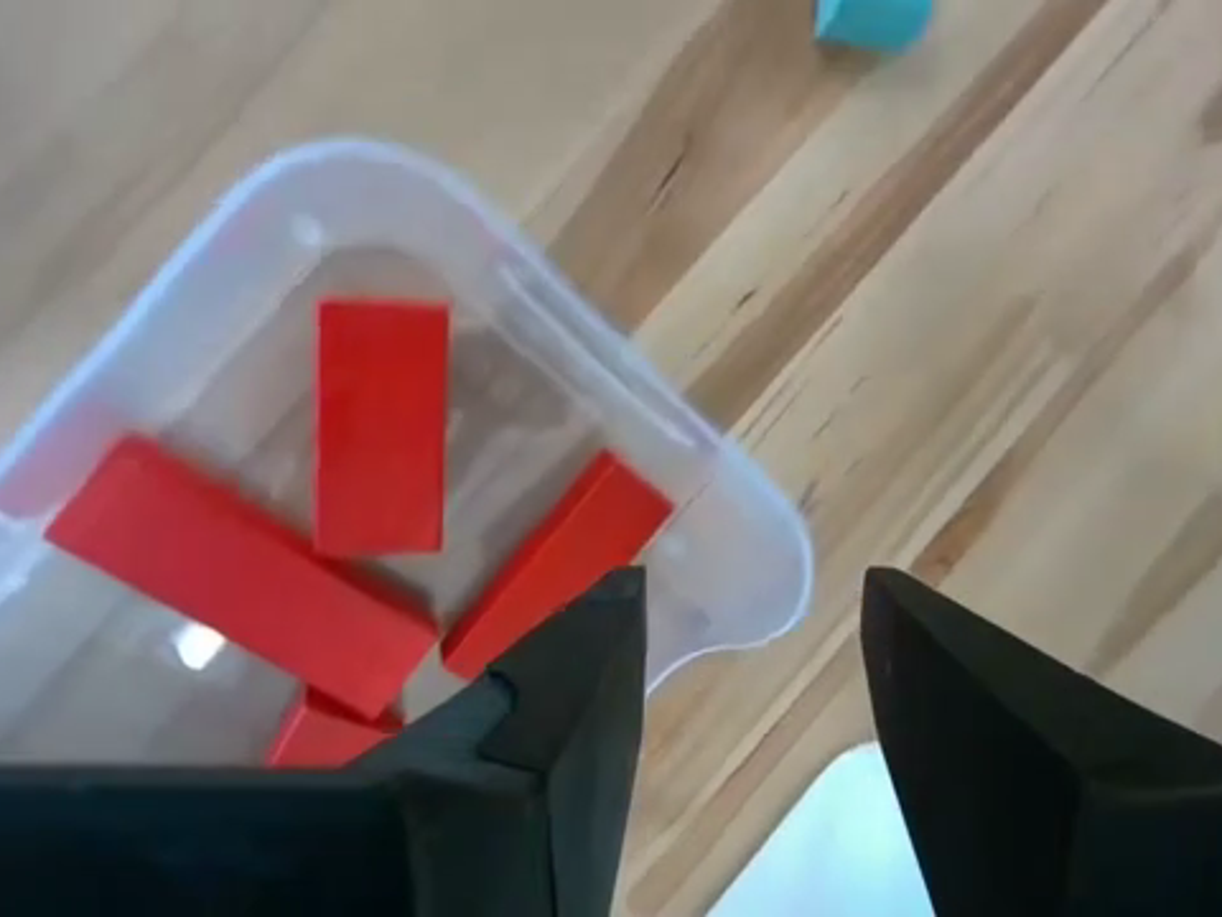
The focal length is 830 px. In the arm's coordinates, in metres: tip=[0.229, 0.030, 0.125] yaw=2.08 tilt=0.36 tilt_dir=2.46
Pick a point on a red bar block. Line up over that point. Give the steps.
Red bar block: pixel (154, 520)
Going straight down, the gripper lands at: (569, 434)
Error right in the image ≈ -0.103 m
Error up in the image ≈ -0.011 m
Image right, in the arm's axes = (cos(yaw), sin(yaw)) = (cos(2.08), sin(2.08)) = (-0.487, 0.873)
Image up, in the arm's axes = (-sin(yaw), cos(yaw)) = (-0.873, -0.487)
Move = error right × image right + error up × image up = -0.103 × (-0.487, 0.873) + (-0.011) × (-0.873, -0.487) = (0.060, -0.085) m
New position = tip + move = (0.229, 0.030) + (0.060, -0.085) = (0.289, -0.055) m
Distance to move = √(0.060² + (-0.085)²) = 0.104 m
Lined up before moving (within 0.02 m)? 0.104 ≥ 0.02, so no
